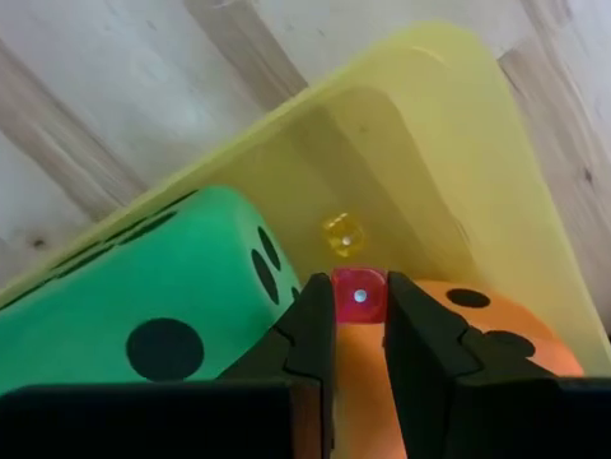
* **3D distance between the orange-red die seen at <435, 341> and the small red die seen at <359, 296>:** 3.5 cm
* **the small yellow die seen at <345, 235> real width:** 1.6 cm
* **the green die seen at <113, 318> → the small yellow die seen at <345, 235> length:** 10.1 cm
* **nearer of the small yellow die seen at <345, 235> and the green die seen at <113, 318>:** the green die
